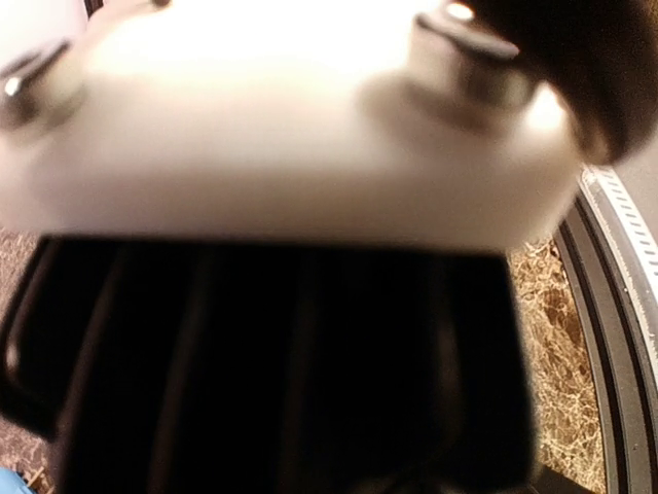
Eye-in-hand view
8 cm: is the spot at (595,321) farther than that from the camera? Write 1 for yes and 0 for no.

1

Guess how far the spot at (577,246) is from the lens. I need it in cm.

21.3 cm from the camera.

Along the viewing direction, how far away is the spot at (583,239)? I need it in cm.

I'd estimate 21.7 cm.

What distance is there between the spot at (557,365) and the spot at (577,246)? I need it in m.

Best guess: 0.103 m.

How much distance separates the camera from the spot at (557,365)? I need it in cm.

15.9 cm from the camera.

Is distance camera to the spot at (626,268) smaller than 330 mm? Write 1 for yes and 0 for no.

1

